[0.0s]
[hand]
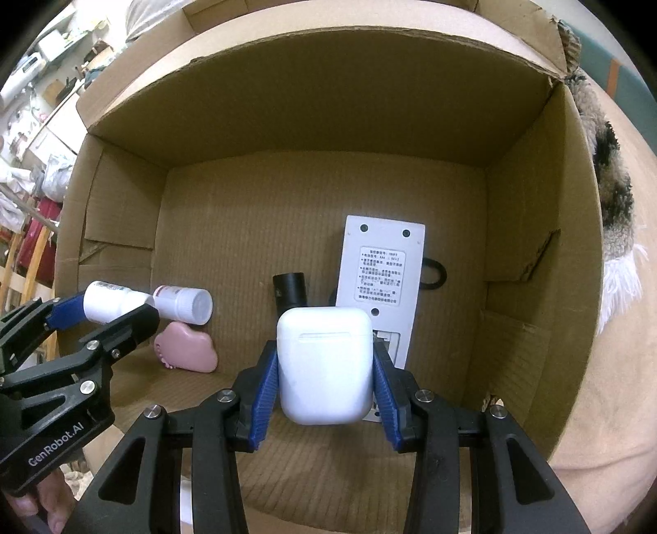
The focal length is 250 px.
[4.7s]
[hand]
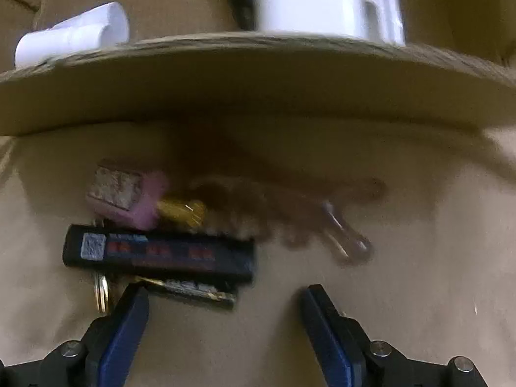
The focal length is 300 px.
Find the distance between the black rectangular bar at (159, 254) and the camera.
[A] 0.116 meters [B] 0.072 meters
[A] 0.116 meters

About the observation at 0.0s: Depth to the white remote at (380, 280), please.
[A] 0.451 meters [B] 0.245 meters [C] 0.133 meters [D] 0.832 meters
[C] 0.133 meters

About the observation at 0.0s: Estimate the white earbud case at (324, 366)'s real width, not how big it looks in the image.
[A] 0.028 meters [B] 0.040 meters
[B] 0.040 meters

